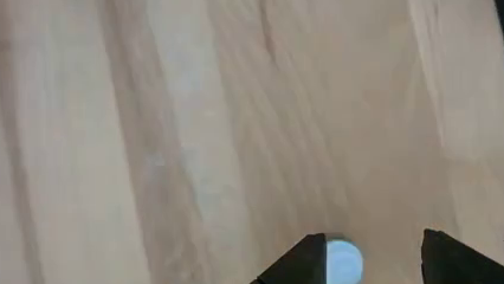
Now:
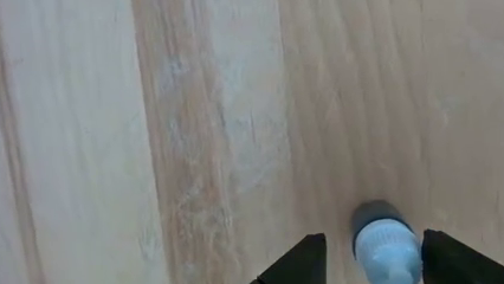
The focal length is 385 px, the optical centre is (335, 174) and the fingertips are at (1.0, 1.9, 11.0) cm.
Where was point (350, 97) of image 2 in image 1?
[288, 164]
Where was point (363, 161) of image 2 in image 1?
[305, 211]
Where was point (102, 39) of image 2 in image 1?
[98, 147]
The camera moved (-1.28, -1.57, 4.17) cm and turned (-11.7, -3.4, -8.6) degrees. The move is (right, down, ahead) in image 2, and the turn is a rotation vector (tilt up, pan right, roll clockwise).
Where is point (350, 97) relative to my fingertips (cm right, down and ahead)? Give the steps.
In image 1: (288, 164)
Lens distortion: small
Corrected for the turn = (288, 164) rotated by (11.7, 3.4, 8.6) degrees = (318, 79)
Shift in x = 318 - 350 = -32 px
Pixels from centre = 318 - 335 = -17 px
Depth = (focal length · move right - pixels from centre · move ahead) / shift = (385 · (-1.28) - (-17) · 4.17) / (-32) = (-492.8 - (-70.89)) / (-32) = -421.91 / (-32) = 13.2 cm
Right of the camera = (x - centre x) · depth / focal length = (350 - 335) · 13.2 / 385 = 0.5 cm
Down from the camera = (y - centre y) · depth / focal length = (97 - 174) · 13.2 / 385 = -2.6 cm
From the fingertips = (right, down, depth) - fingertips = (0.5, -2.6, 13.2) - (1.0, 1.9, 11.0) = (-0.5, -4.5, 2.2) cm
Between the fingers? no
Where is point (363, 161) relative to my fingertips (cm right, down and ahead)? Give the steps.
In image 1: (305, 211)
Lens distortion: small
Corrected for the turn = (305, 211) rotated by (11.7, 3.4, 8.6) degrees = (329, 129)
Shift in x = 329 - 363 = -34 px
Pixels from centre = 329 - 335 = -6 px
Depth = (focal length · move right - pixels from centre · move ahead) / shift = (385 · (-1.28) - (-6) · 4.17) / (-34) = (-492.8 - (-25.02)) / (-34) = -467.78 / (-34) = 13.8 cm
Right of the camera = (x - centre x) · depth / focal length = (363 - 335) · 13.8 / 385 = 1.0 cm
Down from the camera = (y - centre y) · depth / focal length = (161 - 174) · 13.8 / 385 = -0.5 cm
From the fingertips = (right, down, depth) - fingertips = (1.0, -0.5, 13.8) - (1.0, 1.9, 11.0) = (0.0, -2.4, 2.8) cm
Between the fingers? no
